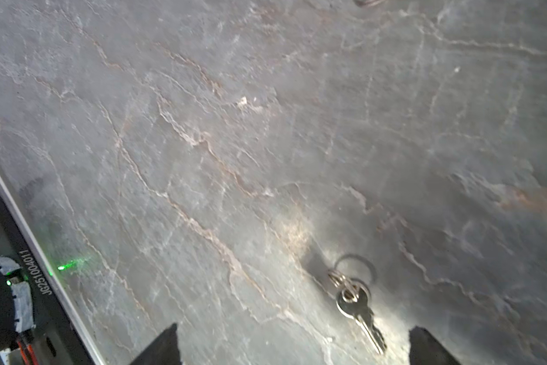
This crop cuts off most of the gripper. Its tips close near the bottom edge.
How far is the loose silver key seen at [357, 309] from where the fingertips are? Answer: That's about 42 mm.
